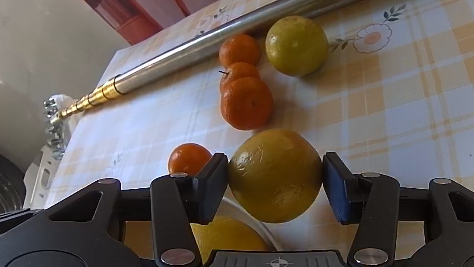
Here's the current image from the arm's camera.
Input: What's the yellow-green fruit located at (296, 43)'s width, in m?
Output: 0.047
